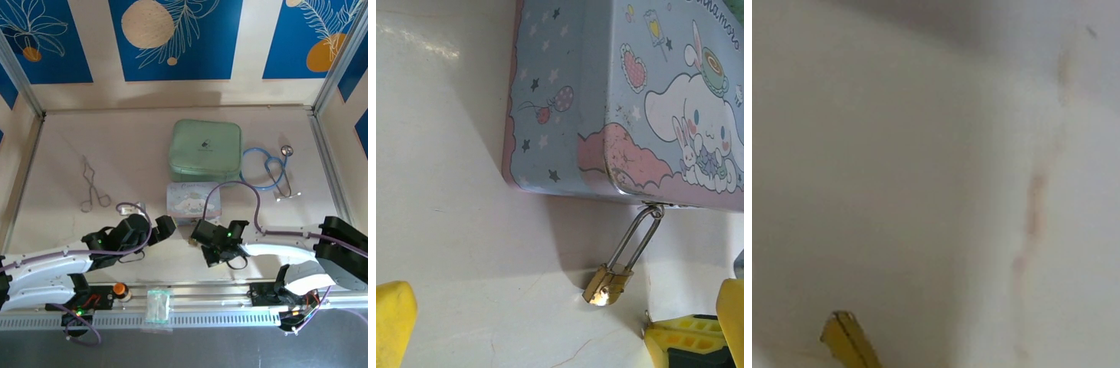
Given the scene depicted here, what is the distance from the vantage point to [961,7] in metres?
0.08

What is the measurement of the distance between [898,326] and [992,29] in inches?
1.57

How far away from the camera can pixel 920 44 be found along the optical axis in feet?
0.27

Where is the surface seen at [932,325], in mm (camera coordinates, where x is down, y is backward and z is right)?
(19, -89, 0)

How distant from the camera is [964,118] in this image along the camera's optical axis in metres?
0.08

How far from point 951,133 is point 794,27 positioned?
0.02m

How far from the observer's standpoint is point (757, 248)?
3.41 inches

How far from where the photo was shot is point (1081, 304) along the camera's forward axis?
88 mm

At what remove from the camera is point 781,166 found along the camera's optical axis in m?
0.09

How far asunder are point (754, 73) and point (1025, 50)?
33mm

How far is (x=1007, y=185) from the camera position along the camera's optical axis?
0.09 m

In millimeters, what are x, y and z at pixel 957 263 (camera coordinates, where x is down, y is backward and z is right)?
(11, -87, 3)

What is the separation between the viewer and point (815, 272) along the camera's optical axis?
87 millimetres

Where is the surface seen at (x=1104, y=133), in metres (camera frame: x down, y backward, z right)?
(-0.006, -0.084, 0.021)

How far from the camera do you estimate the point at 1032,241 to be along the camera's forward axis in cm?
8.7

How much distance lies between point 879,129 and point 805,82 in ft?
0.04

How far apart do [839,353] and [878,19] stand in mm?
44
